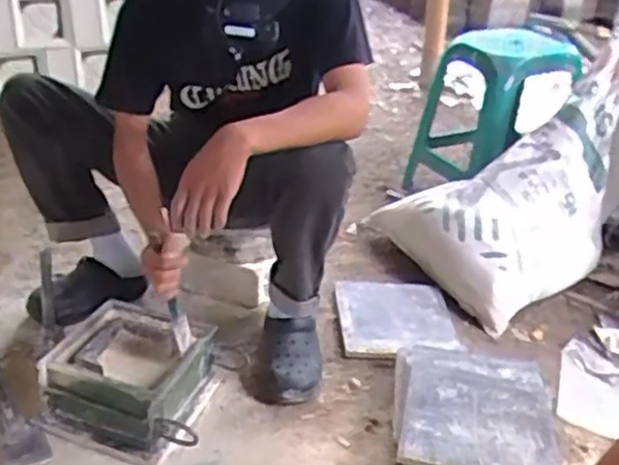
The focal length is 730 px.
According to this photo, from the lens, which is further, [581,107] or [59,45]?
[59,45]

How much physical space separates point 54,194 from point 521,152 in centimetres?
106.6

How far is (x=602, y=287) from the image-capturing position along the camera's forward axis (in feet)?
5.982

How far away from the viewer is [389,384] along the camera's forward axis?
1416mm

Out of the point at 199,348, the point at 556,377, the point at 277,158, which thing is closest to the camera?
the point at 277,158

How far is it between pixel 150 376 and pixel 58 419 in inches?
6.49

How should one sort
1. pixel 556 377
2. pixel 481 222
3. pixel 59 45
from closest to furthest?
pixel 556 377
pixel 481 222
pixel 59 45

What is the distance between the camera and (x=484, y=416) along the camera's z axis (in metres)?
1.256

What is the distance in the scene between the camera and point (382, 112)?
2.827m

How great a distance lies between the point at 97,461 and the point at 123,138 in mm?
539

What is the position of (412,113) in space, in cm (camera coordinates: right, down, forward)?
(39.8, -46.1, 285.2)

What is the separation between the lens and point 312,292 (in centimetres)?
131.5

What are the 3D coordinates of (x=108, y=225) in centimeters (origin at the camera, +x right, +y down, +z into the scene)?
(-40.7, -1.5, 145.5)

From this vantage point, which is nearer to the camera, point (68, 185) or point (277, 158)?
point (277, 158)

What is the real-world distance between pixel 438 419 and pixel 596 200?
0.831 m

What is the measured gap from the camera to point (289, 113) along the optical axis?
43.06 inches

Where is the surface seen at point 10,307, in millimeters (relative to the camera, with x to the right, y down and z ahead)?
(-599, 149, 1434)

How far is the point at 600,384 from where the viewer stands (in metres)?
1.521

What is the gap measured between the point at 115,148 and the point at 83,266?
30.8cm

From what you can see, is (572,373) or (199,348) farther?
(572,373)

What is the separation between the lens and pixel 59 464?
1.142m

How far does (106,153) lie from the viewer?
127.4 centimetres

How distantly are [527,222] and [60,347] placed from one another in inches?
41.13
